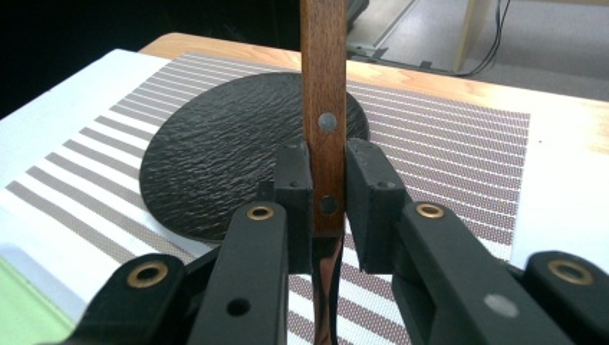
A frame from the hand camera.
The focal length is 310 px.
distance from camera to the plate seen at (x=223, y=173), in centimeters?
Approximately 28.2 centimeters

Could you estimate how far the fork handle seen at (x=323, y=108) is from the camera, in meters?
Approximately 0.093 meters

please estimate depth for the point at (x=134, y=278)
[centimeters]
Approximately 5.6 centimeters

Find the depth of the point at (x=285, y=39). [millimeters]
Approximately 1414 millimeters

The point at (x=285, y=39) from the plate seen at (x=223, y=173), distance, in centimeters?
Approximately 128.2 centimeters

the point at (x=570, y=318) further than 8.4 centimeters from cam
Nope

